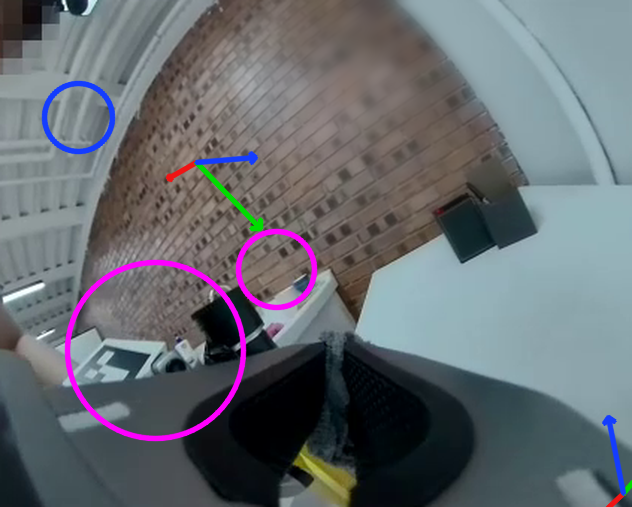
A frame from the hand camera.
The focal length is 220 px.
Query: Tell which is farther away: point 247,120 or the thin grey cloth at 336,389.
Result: point 247,120
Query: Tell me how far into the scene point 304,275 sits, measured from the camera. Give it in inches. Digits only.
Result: 36.3
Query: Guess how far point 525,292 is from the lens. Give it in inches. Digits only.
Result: 8.8
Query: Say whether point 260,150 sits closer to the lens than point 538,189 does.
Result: nope
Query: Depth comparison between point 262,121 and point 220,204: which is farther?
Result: point 220,204
